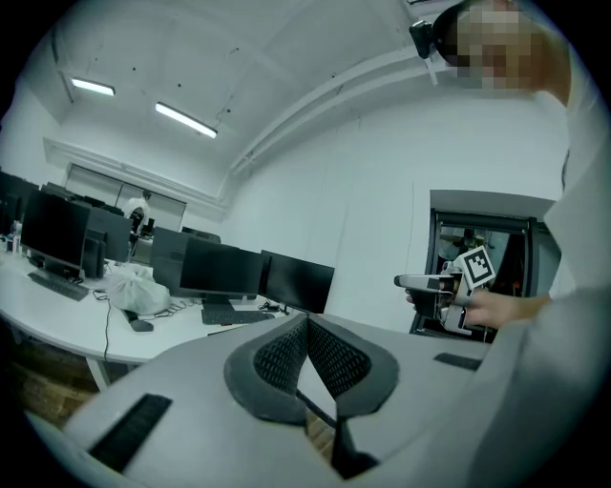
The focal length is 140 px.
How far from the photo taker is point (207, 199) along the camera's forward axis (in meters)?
2.96

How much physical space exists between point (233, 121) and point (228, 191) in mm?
1676

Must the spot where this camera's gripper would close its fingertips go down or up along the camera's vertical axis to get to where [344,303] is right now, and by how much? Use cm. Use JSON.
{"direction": "down", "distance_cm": 35.1}

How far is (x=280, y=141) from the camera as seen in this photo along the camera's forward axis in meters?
2.31

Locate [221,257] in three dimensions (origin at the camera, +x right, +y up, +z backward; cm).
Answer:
(-55.5, -9.1, -85.0)

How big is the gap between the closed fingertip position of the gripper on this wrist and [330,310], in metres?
0.97

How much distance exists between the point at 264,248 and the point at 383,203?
141.0 centimetres

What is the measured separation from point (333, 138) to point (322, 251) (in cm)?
129.9

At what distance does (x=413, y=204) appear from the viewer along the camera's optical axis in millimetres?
743

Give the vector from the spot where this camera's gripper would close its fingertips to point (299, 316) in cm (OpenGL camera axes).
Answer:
(-1.4, -0.1, 1.0)

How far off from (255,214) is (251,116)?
1813 millimetres

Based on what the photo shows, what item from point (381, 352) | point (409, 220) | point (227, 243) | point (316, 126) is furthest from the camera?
point (227, 243)

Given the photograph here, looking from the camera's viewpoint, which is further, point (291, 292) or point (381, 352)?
point (291, 292)

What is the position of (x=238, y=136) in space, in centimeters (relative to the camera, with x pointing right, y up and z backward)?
(-139.5, 218.9, -236.9)

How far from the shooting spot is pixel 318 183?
1389 millimetres

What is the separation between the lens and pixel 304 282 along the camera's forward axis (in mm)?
1021

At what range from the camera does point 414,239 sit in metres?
0.71

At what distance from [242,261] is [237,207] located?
2.65 m

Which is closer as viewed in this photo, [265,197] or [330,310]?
[330,310]

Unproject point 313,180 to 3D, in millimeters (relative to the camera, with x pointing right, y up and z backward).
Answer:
(72, 673, -1452)

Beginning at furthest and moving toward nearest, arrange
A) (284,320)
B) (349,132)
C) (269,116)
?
(269,116)
(349,132)
(284,320)

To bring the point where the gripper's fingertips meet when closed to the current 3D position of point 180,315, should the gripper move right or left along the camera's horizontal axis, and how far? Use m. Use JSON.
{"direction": "left", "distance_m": 0.712}

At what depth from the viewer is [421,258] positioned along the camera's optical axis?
0.66m

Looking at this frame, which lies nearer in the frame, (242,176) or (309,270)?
(309,270)

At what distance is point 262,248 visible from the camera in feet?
5.99

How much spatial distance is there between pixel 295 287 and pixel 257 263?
33.6cm

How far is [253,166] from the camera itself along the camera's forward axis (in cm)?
303.8
